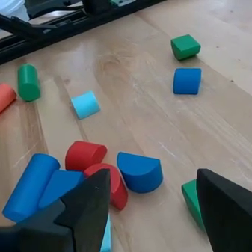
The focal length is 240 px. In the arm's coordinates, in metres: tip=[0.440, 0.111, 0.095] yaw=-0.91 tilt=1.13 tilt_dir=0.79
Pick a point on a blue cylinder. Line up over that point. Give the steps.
Blue cylinder: at (31, 185)
Where the gripper would land: (181, 250)
Offset right in the image ~ -0.122 m
Offset up in the image ~ 0.055 m
Image right, in the arm's axes = (cos(yaw), sin(yaw)) = (cos(-0.91), sin(-0.91)) = (0.614, -0.790)
Image up, in the arm's axes = (-sin(yaw), cos(yaw)) = (0.790, 0.614)
Move = offset right * image right + offset up * image up = -0.122 * (0.614, -0.790) + 0.055 * (0.790, 0.614) = (-0.031, 0.130) m
Target = tip + move = (0.440, 0.111) + (-0.031, 0.130) = (0.409, 0.241) m
Distance to move = sqrt((-0.031)**2 + 0.130**2) = 0.134 m
Lined up already (within 0.02 m)? 0.134 >= 0.02, so no
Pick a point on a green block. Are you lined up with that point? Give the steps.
Green block: at (190, 201)
Where the gripper would land: (181, 250)
Offset right in the image ~ 0.013 m
Offset up in the image ~ 0.029 m
Image right, in the arm's axes = (cos(yaw), sin(yaw)) = (cos(-0.91), sin(-0.91)) = (0.614, -0.790)
Image up, in the arm's axes = (-sin(yaw), cos(yaw)) = (0.790, 0.614)
Move = offset right * image right + offset up * image up = 0.013 * (0.614, -0.790) + 0.029 * (0.790, 0.614) = (0.031, 0.008) m
Target = tip + move = (0.440, 0.111) + (0.031, 0.008) = (0.471, 0.119) m
Distance to move = sqrt(0.031**2 + 0.008**2) = 0.032 m
Lined up (within 0.02 m)? 0.032 >= 0.02, so no
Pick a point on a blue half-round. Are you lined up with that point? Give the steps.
Blue half-round: at (140, 171)
Where the gripper would land: (181, 250)
Offset right in the image ~ -0.021 m
Offset up in the image ~ 0.054 m
Image right, in the arm's axes = (cos(yaw), sin(yaw)) = (cos(-0.91), sin(-0.91)) = (0.614, -0.790)
Image up, in the arm's axes = (-sin(yaw), cos(yaw)) = (0.790, 0.614)
Move = offset right * image right + offset up * image up = -0.021 * (0.614, -0.790) + 0.054 * (0.790, 0.614) = (0.030, 0.050) m
Target = tip + move = (0.440, 0.111) + (0.030, 0.050) = (0.470, 0.161) m
Distance to move = sqrt(0.030**2 + 0.050**2) = 0.058 m
Lined up (within 0.02 m)? 0.058 >= 0.02, so no
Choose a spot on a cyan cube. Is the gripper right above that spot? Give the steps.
Cyan cube: at (85, 105)
Where the gripper would land: (181, 250)
Offset right in the image ~ -0.091 m
Offset up in the image ~ 0.175 m
Image right, in the arm's axes = (cos(yaw), sin(yaw)) = (cos(-0.91), sin(-0.91)) = (0.614, -0.790)
Image up, in the arm's axes = (-sin(yaw), cos(yaw)) = (0.790, 0.614)
Move = offset right * image right + offset up * image up = -0.091 * (0.614, -0.790) + 0.175 * (0.790, 0.614) = (0.082, 0.179) m
Target = tip + move = (0.440, 0.111) + (0.082, 0.179) = (0.522, 0.290) m
Distance to move = sqrt(0.082**2 + 0.179**2) = 0.197 m
Lined up (within 0.02 m)? 0.197 >= 0.02, so no
